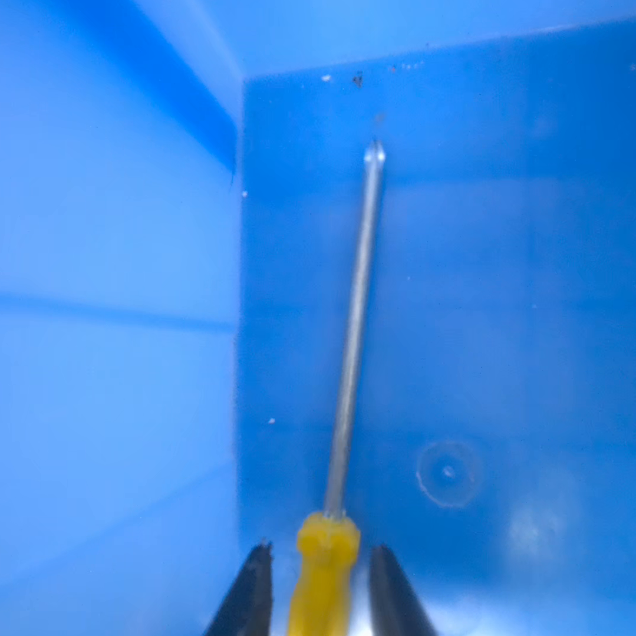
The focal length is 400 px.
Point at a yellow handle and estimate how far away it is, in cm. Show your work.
Position in the image: (328, 540)
Edge pixels: (290, 603), (349, 610)
Size in pixels = √((349 − 290)² + (610 − 603)²) = 59 px
Real size ≈ 1.5 cm
Distance from the camera = focal length × real size / size in pixels = 400 × 1.5 / 59 = 10.2 cm
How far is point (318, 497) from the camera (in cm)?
11.6
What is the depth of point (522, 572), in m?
0.104
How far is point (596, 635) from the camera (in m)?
0.100
